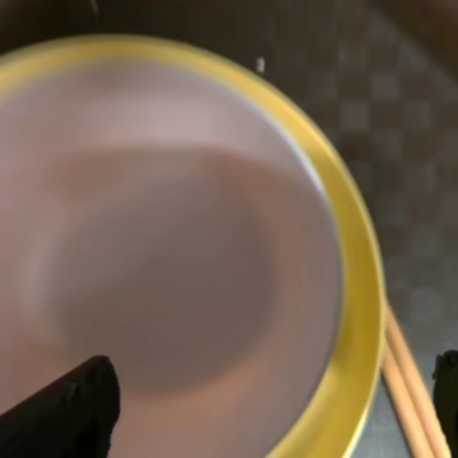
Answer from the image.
Prompt: Would turning the camera left reduce the error in centring the yellow plate at pixel <323, 434>? Format: JSON
Response: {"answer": "no"}

Prompt: Which image half, left or right, should the arm drop a lid in so it is on the other side from the part of the yellow plate at pixel <323, 434>? Format: JSON
Response: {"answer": "left"}

